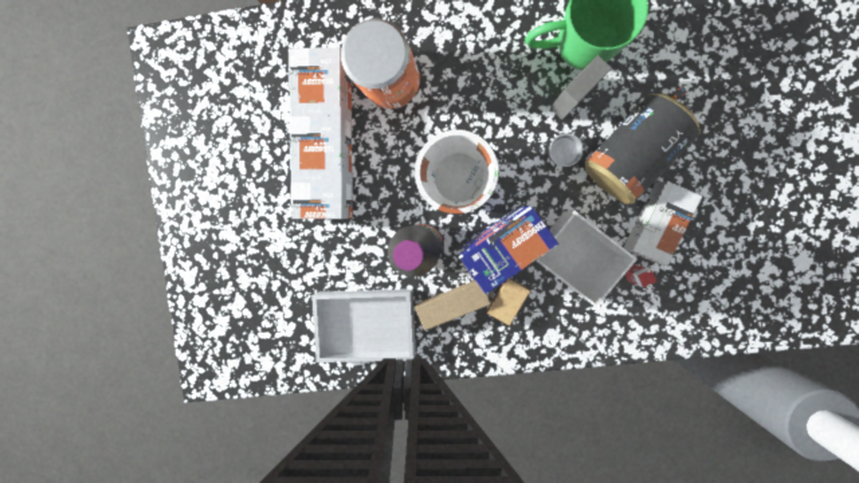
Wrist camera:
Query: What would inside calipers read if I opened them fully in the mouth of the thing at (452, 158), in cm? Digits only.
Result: 8
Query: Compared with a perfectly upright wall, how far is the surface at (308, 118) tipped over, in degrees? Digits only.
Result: 90
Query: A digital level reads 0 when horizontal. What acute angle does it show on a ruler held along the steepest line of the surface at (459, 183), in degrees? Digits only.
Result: 0
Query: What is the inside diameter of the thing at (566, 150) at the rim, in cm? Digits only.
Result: 4
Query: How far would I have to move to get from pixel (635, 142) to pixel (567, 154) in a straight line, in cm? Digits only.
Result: 9
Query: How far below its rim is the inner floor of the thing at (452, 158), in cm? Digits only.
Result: 9
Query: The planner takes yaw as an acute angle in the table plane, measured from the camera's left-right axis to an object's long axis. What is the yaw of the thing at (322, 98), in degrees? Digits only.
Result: 90
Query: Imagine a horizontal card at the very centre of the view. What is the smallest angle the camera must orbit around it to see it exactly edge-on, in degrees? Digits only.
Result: 84
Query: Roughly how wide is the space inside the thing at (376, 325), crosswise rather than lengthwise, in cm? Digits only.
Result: 8
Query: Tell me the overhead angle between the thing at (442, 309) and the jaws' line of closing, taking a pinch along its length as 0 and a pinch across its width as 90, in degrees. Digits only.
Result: 22
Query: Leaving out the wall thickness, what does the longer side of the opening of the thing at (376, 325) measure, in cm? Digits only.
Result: 12
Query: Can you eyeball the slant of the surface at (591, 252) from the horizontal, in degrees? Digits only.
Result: 0
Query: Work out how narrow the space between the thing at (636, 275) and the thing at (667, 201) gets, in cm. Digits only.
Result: 1
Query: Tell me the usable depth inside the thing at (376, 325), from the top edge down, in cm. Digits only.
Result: 2
